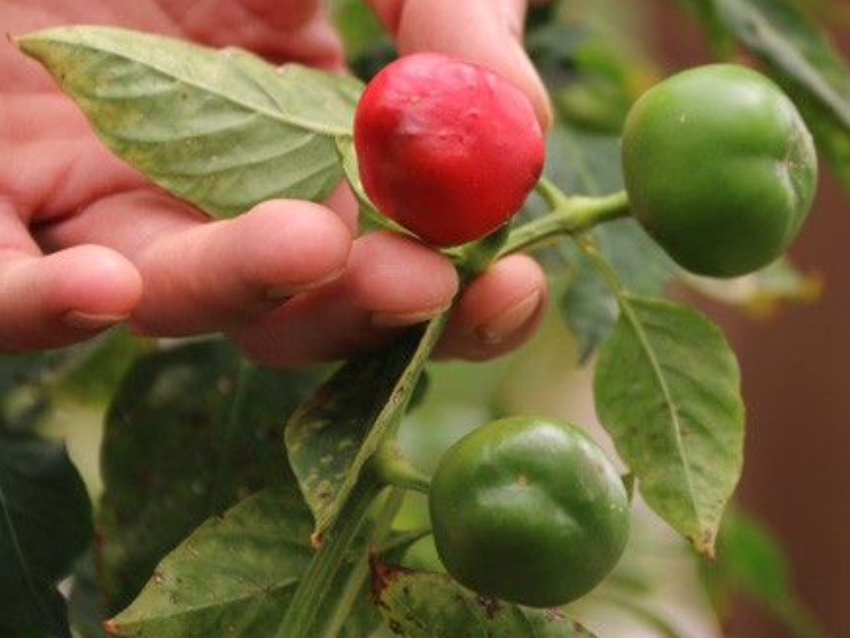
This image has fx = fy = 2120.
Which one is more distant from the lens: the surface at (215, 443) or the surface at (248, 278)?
surface at (215, 443)
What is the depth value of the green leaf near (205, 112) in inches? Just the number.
13.3
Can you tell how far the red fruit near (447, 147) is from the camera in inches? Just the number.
12.5
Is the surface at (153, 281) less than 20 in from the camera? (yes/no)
Yes.
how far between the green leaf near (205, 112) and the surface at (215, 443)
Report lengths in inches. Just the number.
3.0
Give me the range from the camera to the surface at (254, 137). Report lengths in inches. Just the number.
13.4
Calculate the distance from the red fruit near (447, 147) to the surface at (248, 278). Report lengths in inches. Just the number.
1.4
